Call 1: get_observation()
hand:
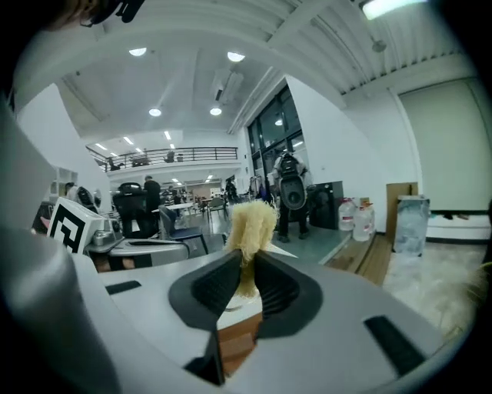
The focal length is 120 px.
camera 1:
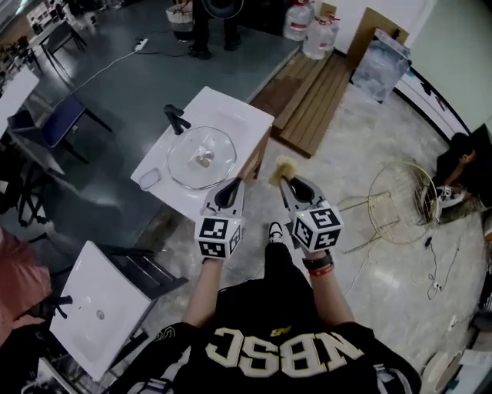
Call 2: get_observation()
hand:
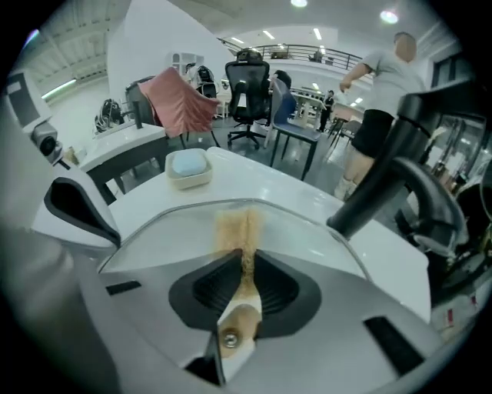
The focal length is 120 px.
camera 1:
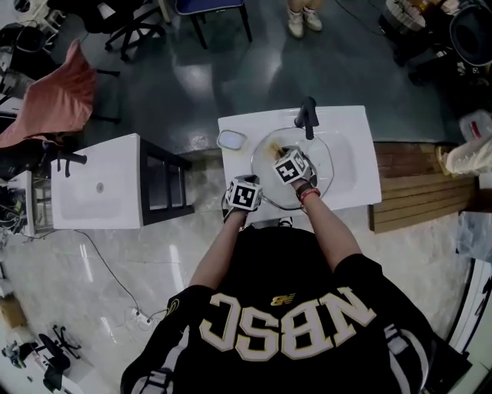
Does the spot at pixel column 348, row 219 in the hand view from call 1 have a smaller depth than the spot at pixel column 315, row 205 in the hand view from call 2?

No.

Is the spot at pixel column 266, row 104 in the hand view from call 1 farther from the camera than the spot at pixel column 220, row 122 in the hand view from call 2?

Yes.

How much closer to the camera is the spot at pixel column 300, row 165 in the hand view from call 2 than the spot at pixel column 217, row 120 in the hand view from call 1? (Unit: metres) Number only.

3.68

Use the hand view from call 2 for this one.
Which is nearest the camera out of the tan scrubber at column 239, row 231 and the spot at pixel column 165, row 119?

tan scrubber at column 239, row 231

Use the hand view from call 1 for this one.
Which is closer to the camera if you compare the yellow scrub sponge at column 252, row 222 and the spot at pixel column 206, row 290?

spot at pixel column 206, row 290

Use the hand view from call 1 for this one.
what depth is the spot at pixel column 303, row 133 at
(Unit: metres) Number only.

2.59

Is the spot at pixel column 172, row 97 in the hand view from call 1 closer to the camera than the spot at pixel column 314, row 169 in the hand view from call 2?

No.

